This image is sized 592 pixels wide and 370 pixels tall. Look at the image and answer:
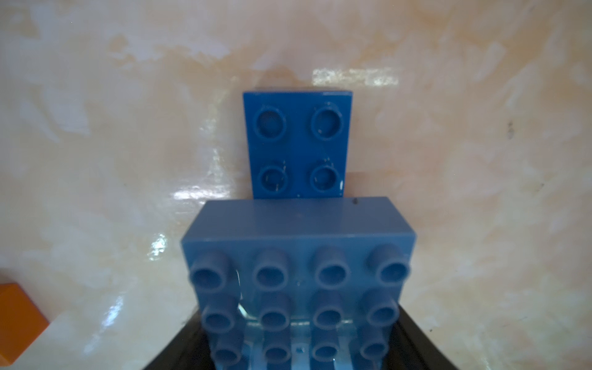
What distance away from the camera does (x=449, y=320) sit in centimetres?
13.4

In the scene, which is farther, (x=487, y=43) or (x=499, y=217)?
(x=499, y=217)

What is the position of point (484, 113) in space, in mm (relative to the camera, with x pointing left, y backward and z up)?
(-74, -82, 24)

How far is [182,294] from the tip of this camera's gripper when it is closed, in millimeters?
64

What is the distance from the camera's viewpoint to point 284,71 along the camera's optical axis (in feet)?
0.24

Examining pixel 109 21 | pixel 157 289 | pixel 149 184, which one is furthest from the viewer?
pixel 157 289

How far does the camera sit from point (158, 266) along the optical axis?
0.336 feet

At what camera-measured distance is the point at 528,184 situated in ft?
0.32

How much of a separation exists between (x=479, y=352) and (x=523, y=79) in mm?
176

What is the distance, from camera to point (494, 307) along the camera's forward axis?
0.430ft

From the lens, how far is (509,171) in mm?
93

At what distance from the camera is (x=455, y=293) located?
12.4 cm

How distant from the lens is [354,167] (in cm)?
8.8

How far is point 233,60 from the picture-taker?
7.0 cm

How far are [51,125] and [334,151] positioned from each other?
0.10 metres

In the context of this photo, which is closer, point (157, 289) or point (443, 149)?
point (443, 149)

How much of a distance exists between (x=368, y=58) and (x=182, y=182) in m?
0.08

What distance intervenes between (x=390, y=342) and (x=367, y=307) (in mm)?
16

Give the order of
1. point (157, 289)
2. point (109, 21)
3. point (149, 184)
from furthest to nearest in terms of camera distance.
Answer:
point (157, 289), point (149, 184), point (109, 21)

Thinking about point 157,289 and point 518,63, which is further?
point 157,289

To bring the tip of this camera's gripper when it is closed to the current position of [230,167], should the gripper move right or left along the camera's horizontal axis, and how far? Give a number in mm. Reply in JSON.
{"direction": "left", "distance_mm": 28}

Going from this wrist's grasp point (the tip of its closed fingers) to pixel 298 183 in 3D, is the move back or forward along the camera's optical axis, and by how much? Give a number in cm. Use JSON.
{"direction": "back", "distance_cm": 2.4}

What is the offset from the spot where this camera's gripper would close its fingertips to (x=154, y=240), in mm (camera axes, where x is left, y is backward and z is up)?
(67, -1, 24)

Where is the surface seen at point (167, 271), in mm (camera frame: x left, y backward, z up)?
(65, -104, -43)

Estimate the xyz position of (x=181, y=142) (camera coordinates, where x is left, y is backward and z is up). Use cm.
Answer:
(4.4, -7.9, 1.3)

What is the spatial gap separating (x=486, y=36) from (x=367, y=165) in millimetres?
57

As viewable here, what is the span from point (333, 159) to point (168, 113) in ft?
0.20
